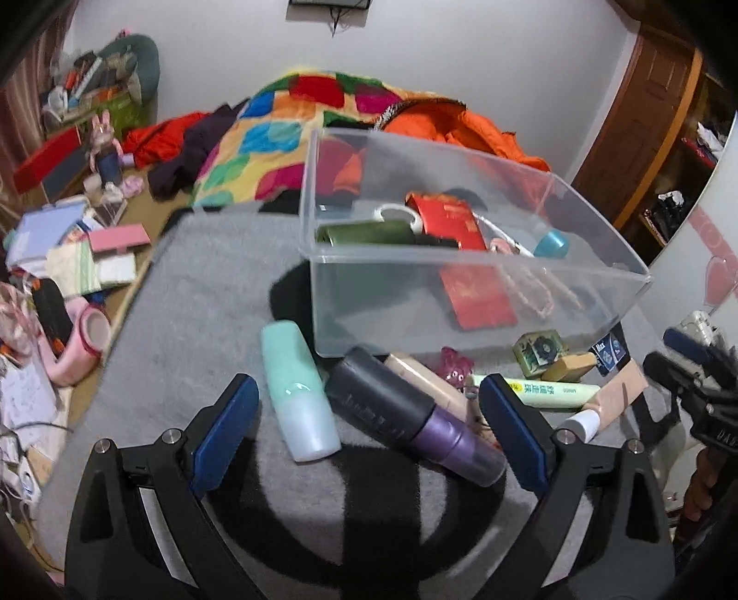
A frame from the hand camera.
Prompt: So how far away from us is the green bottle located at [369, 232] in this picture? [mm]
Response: approximately 161 millimetres

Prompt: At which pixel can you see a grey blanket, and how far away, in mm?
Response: [198, 295], 154 millimetres

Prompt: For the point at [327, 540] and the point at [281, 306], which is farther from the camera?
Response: the point at [281, 306]

